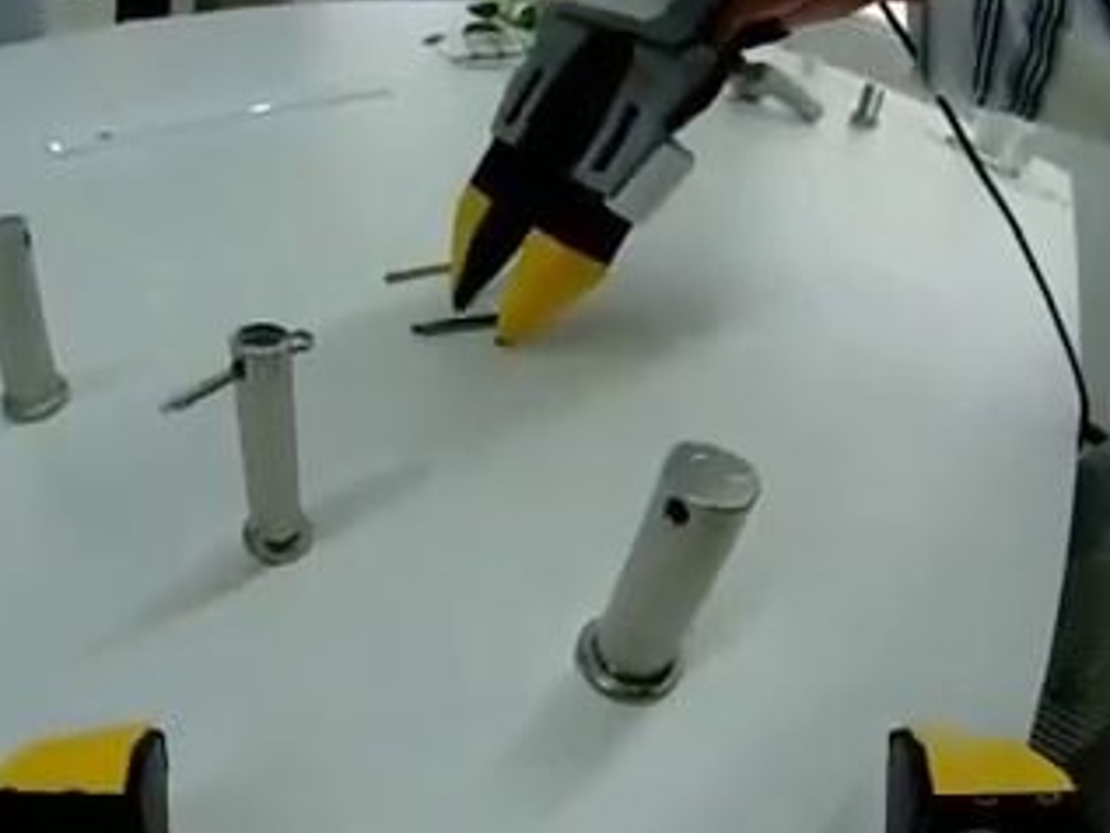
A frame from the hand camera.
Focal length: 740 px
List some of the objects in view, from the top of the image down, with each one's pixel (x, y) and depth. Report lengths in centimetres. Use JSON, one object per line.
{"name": "thin metal rod", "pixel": [702, 495], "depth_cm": 13.5}
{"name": "thin metal rod", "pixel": [278, 530], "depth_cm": 18.4}

